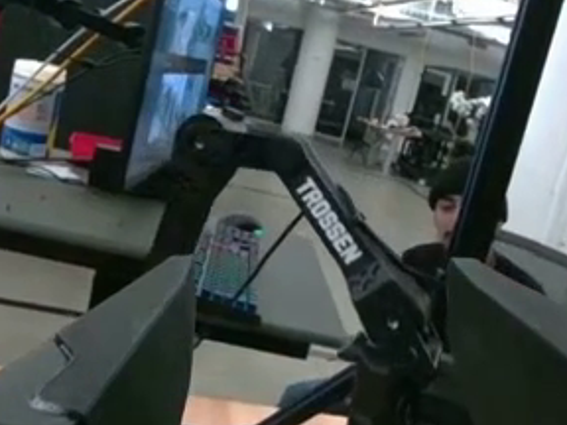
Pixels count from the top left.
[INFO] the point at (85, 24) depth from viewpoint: 1.1 m
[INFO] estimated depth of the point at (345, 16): 4.9 m
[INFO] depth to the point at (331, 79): 5.0 m
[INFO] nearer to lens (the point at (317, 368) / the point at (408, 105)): the point at (317, 368)
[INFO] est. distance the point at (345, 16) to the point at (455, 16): 0.9 m
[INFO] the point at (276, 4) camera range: 4.9 m
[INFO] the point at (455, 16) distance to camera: 4.9 m
